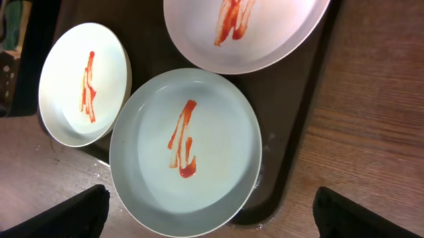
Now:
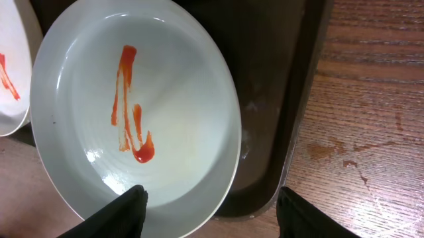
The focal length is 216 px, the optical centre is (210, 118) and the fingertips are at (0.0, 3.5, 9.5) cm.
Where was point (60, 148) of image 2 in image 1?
[123, 159]
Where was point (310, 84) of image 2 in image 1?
[303, 138]
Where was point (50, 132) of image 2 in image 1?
[119, 147]
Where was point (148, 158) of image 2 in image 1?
[190, 174]
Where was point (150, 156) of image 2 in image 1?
[191, 173]
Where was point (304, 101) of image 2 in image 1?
[299, 148]
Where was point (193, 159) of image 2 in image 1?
[223, 179]
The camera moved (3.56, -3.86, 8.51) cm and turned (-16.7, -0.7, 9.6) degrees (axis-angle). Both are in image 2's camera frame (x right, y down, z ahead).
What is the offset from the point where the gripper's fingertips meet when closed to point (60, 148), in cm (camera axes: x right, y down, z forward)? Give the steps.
Match in image 1: (123, 159)
Lens distortion: small
With the camera's turn undone = (123, 159) rotated by (16.7, 0.7, -9.6) degrees = (131, 109)
Parallax in x = 131 - 60 = 71 px
Pixels from centre = 131 - 210 = -79 px
Depth = (focal length · move right - pixels from centre · move ahead) / parallax = (216 · 3.56 - (-79) · 8.51) / 71 = (768.96 - (-672.29)) / 71 = 1441.25 / 71 = 20.3 cm
Right of the camera = (x - centre x) · depth / focal length = (60 - 210) · 20.3 / 216 = -14.1 cm
Down from the camera = (y - centre y) · depth / focal length = (148 - 118) · 20.3 / 216 = 2.8 cm
From the fingertips = (right, down, depth) - fingertips = (-14.1, 2.8, 20.3) - (0.0, 3.5, 9.5) = (-14.1, -0.7, 10.8) cm
Is that point where the fingertips would close? no
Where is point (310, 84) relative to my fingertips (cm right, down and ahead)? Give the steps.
Match in image 1: (303, 138)
Lens distortion: small
With the camera's turn undone = (303, 138) rotated by (16.7, 0.7, -9.6) degrees = (305, 58)
Parallax in y = 58 - 84 = -26 px
Pixels from centre = 58 - 118 = -60 px
Depth = (focal length · move down - pixels from centre · move ahead) / parallax = (216 · (-3.86) - (-60) · 8.51) / (-26) = (-833.76 - (-510.6)) / (-26) = -323.16 / (-26) = 12.4 cm
Right of the camera = (x - centre x) · depth / focal length = (310 - 210) · 12.4 / 216 = 5.7 cm
Down from the camera = (y - centre y) · depth / focal length = (84 - 118) · 12.4 / 216 = -2.0 cm
From the fingertips = (right, down, depth) - fingertips = (5.7, -2.0, 12.4) - (0.0, 3.5, 9.5) = (5.7, -5.5, 2.9) cm
Is that point where the fingertips would close? no
